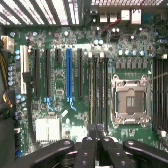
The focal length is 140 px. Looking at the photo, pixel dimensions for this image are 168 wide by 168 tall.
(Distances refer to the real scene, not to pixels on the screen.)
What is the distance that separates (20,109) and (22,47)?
116 millimetres

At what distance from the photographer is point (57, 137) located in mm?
259

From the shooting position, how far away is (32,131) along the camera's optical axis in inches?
10.42

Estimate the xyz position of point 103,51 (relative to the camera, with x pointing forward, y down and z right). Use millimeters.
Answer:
(263, -62, 36)

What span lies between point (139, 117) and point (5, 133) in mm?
236

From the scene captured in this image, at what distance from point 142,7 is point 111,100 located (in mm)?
170

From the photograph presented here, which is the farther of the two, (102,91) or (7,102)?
(102,91)

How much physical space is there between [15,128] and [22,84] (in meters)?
0.09

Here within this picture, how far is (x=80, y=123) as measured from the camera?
0.27 meters

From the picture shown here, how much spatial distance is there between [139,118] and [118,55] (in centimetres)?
12.7

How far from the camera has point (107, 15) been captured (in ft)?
0.81

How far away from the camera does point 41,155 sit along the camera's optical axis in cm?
8.4

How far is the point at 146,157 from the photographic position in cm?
8.7

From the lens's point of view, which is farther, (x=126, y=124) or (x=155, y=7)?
(x=126, y=124)

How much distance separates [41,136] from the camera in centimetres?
25.7

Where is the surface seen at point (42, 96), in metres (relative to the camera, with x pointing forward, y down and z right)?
(0.266, 0.025, -0.080)

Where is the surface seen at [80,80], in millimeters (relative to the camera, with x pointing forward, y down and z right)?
(262, -6, -8)

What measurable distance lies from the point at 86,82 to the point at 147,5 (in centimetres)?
16.7

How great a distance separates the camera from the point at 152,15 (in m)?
0.25

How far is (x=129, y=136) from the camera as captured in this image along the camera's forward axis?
26.7 centimetres

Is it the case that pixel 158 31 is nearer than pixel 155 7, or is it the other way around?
pixel 155 7
